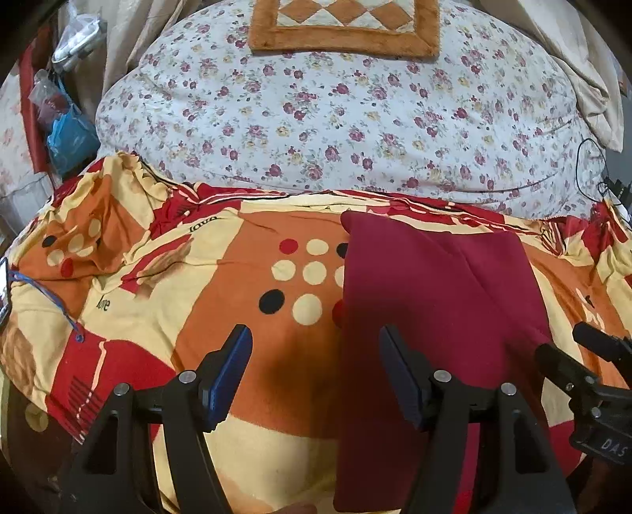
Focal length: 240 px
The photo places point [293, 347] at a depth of 0.21 m.
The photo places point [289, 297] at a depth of 0.25 m.
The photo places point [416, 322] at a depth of 0.16 m.
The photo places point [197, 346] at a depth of 0.21 m.
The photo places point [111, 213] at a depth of 0.34 m.
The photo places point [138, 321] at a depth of 0.22 m.
